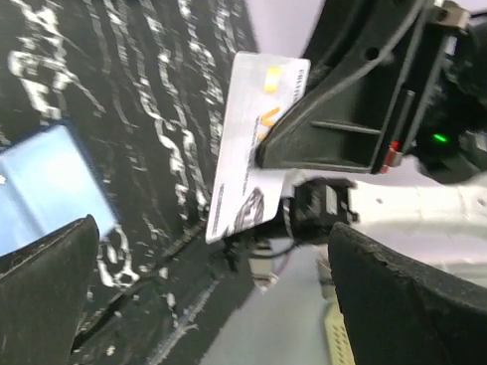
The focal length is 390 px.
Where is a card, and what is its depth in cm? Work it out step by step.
Position in the image: (267, 83)
Opposite edges: (243, 230), (273, 55)
Size in pixels = √((273 - 243)² + (230 - 55)²) = 178 px
True size ≈ 8.2 cm
Depth = focal length × true size / size in pixels = 390 × 8.2 / 178 = 18.0 cm
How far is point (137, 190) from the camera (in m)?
0.383
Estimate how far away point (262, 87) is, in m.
0.166
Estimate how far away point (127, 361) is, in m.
0.343
